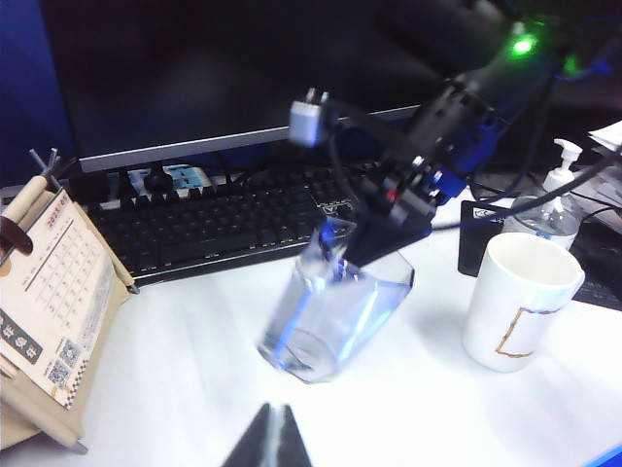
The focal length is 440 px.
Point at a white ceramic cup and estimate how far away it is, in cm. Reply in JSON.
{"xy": [514, 307], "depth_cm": 39.8}
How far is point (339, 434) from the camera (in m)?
0.38
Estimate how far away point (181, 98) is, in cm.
46.4
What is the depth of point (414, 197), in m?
0.29
